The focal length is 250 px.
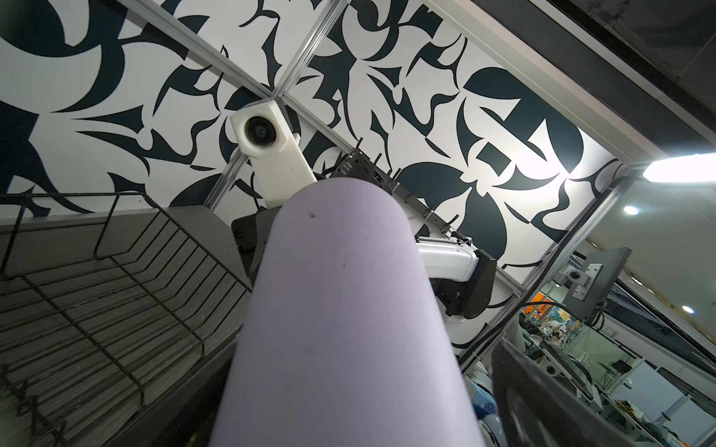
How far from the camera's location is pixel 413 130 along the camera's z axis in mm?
826

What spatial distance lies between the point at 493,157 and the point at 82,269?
1007mm

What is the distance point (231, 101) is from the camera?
0.719 meters

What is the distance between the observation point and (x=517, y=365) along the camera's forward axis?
0.079 metres

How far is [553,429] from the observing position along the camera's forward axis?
0.212 ft

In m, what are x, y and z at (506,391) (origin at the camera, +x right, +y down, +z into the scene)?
(0.047, 0.056, 0.084)

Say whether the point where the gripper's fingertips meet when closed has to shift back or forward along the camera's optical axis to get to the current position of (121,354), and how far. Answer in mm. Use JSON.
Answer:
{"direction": "forward", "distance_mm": 278}

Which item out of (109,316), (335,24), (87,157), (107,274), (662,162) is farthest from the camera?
(335,24)

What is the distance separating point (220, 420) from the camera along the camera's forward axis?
2.37 inches

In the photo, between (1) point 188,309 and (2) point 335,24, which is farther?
(2) point 335,24

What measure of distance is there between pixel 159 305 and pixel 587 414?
0.617 m

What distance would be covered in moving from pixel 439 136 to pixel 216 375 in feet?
2.762

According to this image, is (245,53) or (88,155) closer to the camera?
(88,155)

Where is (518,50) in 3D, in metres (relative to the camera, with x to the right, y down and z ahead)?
(0.448, -0.453, 0.740)

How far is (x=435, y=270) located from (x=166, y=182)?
0.751 meters

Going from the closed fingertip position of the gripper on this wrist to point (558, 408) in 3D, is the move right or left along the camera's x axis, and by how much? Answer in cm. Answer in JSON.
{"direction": "right", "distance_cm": 4.9}

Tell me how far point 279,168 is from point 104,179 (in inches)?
24.47

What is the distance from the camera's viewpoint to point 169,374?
39.4cm

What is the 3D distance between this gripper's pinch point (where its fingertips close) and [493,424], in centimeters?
101.1

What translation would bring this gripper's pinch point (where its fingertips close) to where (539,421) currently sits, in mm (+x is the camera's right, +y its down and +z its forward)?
(50, 5, -23)

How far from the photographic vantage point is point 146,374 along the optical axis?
14.68 inches

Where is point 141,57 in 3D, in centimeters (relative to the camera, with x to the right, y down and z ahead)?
(-42.9, -27.6, 47.2)

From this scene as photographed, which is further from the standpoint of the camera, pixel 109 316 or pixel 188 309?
pixel 188 309

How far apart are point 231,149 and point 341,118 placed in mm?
383

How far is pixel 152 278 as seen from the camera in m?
0.502

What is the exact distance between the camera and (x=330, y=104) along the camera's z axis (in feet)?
2.792

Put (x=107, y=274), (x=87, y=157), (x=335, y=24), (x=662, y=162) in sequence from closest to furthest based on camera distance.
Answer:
(x=107, y=274) → (x=87, y=157) → (x=662, y=162) → (x=335, y=24)
